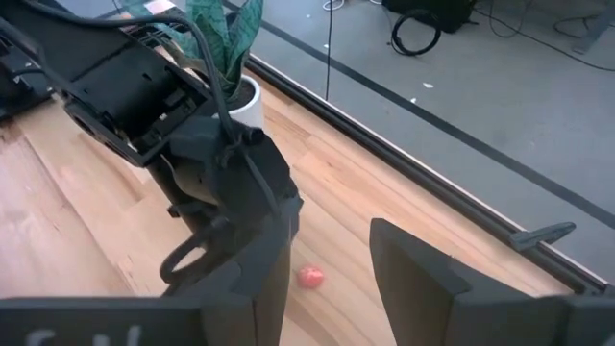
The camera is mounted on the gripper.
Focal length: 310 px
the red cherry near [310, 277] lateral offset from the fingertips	left: 4 millimeters
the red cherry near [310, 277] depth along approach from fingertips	225 millimeters
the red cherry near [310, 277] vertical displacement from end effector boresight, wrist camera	down: 201 millimeters
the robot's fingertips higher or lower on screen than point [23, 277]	higher
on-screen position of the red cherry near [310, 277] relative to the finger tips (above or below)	below
